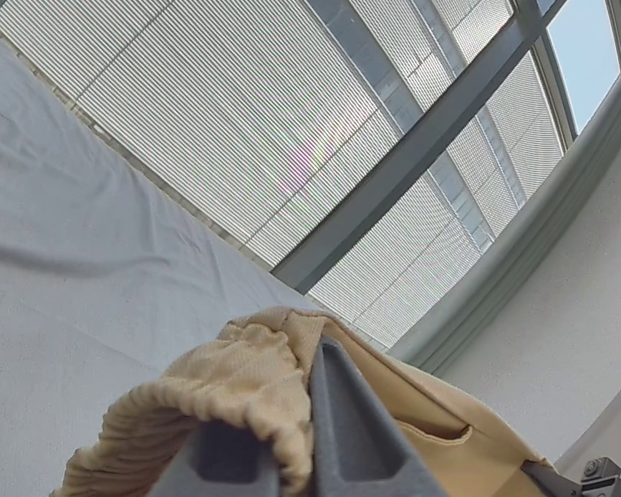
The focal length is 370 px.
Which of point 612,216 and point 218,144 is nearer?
point 218,144

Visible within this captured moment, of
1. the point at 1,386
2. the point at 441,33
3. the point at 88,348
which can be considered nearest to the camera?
the point at 1,386

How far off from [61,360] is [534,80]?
2.051 metres

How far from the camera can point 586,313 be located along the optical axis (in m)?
1.706

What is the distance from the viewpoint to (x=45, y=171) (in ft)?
1.738

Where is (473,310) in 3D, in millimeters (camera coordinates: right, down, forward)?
(826, 343, 1861)

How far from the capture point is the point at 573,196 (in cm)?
184.4

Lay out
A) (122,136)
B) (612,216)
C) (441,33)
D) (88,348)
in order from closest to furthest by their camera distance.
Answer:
(88,348) → (122,136) → (441,33) → (612,216)

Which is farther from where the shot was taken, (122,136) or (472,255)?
(472,255)

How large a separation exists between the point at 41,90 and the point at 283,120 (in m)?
0.765

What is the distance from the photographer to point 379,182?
1449 mm

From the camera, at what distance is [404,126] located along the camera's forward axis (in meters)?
1.445

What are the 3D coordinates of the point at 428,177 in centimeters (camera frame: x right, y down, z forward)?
(49.3, -27.9, 148.9)

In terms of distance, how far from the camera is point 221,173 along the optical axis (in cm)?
121.5

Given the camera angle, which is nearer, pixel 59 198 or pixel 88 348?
pixel 88 348

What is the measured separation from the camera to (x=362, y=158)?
1.438 meters

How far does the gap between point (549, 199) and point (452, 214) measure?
23.51 inches

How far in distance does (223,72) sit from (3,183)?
79.8 cm

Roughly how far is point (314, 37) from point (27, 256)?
1077mm

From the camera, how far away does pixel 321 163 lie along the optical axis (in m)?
1.371

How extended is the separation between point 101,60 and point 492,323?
217.6cm

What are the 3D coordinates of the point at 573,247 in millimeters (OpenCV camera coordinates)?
(1490, 72, 1902)

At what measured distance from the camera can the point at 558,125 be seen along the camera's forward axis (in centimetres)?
178.8
